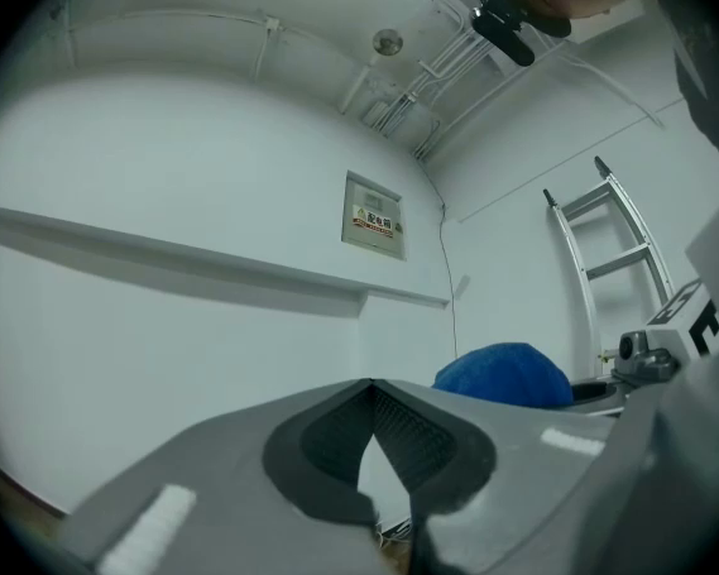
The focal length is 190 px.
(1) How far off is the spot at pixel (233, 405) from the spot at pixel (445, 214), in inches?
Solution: 81.8 inches
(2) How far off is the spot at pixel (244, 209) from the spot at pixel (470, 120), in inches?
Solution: 94.2 inches
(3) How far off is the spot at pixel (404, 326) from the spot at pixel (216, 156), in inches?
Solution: 56.0 inches
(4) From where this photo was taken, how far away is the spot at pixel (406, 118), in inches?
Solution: 61.7 inches
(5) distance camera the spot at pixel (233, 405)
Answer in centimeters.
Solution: 66.3 centimeters
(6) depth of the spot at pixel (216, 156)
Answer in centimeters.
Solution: 74.7 centimeters
